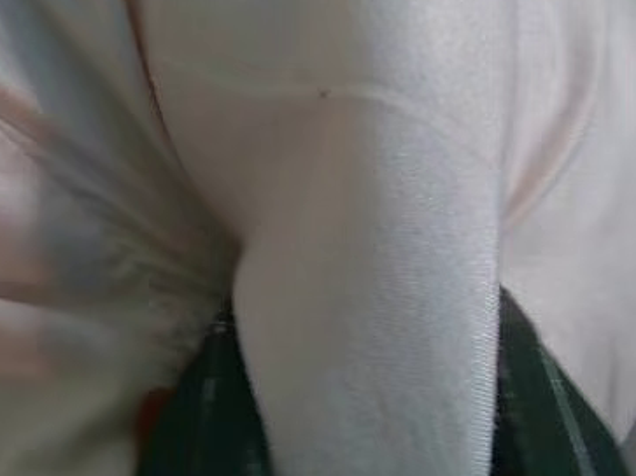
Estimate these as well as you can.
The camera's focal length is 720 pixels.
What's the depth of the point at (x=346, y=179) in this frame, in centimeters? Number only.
6.8
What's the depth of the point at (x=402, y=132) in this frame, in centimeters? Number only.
6.8
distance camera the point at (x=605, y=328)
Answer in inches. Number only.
5.2
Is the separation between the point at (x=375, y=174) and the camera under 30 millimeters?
No
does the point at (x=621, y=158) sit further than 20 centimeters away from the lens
No
